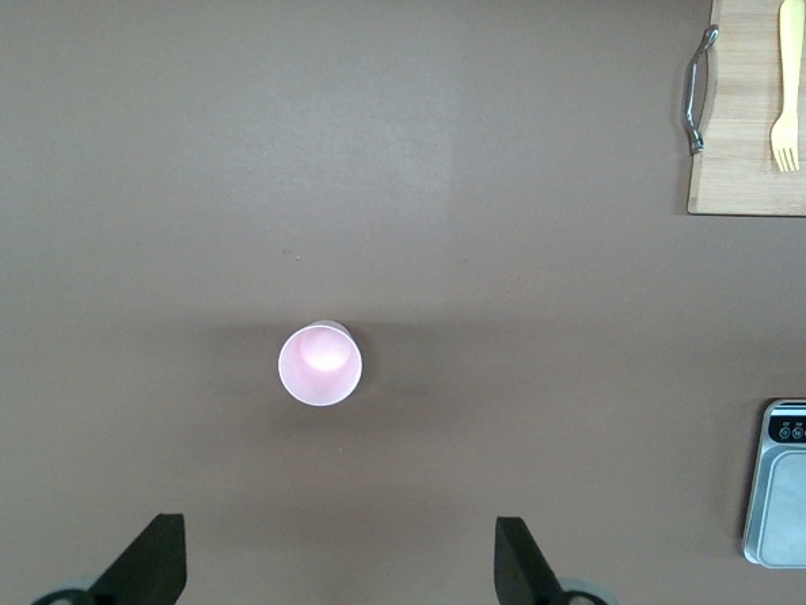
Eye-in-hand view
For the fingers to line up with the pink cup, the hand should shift 5.1 centimetres left.
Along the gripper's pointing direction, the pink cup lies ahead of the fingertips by 39.9 centimetres.
